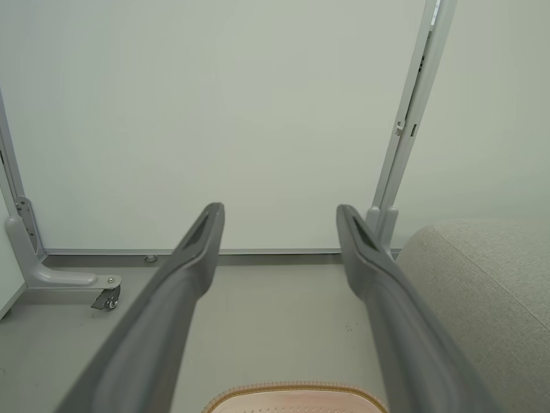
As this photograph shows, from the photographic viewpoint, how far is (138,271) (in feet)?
2.744

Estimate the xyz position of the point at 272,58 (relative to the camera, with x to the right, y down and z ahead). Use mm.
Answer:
(-5, -341, 632)

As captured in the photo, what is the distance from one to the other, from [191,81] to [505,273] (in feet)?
2.329

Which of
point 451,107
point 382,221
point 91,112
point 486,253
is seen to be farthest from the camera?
point 382,221

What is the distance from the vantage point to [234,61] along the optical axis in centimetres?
62.1

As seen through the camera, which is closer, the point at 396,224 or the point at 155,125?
the point at 155,125

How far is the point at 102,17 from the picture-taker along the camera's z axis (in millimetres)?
536

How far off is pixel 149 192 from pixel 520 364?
0.789 meters

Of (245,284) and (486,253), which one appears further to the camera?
(245,284)

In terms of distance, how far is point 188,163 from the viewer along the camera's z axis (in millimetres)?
710

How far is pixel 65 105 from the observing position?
1.961ft

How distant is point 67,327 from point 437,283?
0.809m

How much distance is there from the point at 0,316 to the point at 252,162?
0.646 m

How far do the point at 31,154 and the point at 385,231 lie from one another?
990 millimetres

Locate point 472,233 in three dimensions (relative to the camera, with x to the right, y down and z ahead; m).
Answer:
(0.391, 0.052, 0.552)

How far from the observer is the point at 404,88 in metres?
0.719

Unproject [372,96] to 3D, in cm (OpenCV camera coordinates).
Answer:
(25.3, -28.5, 71.4)

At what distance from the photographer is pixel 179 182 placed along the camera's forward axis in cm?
72.7

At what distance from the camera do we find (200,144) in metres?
0.693

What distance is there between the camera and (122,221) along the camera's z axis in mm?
749

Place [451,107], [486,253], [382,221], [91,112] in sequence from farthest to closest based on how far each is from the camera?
[382,221]
[451,107]
[91,112]
[486,253]

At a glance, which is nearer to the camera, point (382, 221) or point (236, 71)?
point (236, 71)

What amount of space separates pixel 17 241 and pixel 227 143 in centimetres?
50.9
